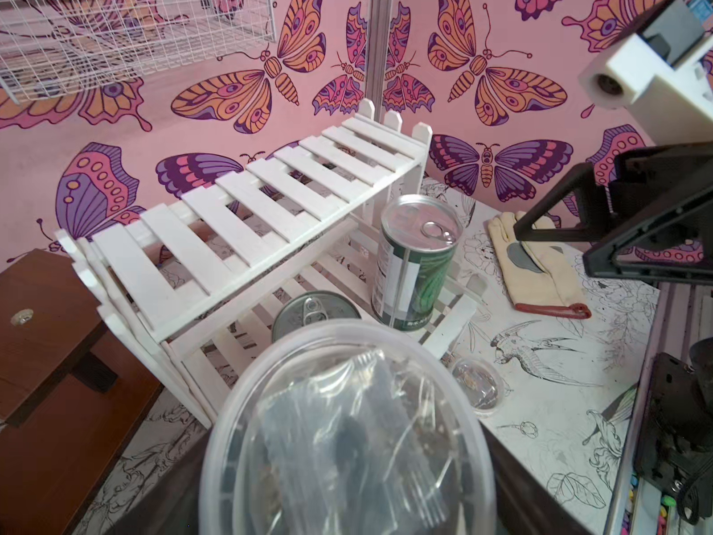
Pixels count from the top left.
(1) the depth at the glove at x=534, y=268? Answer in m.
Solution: 0.570
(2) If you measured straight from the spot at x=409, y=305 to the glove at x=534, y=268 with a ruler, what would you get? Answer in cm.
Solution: 39.2
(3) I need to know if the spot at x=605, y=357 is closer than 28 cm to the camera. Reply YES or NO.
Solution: NO.
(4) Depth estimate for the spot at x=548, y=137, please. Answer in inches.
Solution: 23.5
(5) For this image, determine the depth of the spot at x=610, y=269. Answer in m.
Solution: 0.187
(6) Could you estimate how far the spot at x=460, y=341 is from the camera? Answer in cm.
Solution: 47.7
